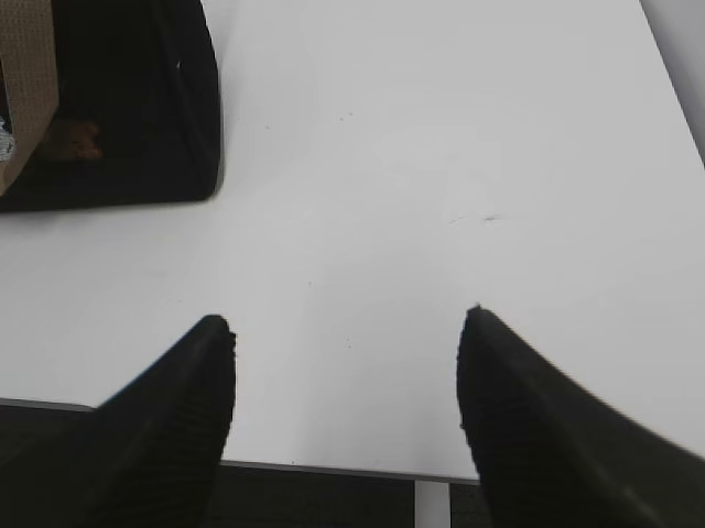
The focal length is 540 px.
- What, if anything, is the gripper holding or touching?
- The gripper does not appear to be holding anything between its fingers.
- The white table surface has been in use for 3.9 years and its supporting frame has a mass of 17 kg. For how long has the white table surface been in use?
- 3.9 years
- Compute the depth of pixel (214, 160) in camera coordinates. [inches] Answer in JSON.
- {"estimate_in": 15.2}
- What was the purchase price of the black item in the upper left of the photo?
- Cannot be determined from the photo.
- Tell me if the black bag near (131, 110) is beyond 6.3 in from the camera. Answer in JSON.
- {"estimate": true}
- how far away is pixel (31, 77) from the camera in this shot
[inches] Answer in JSON.
- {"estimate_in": 11.5}
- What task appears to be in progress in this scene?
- Unclear; no specific task is evident.
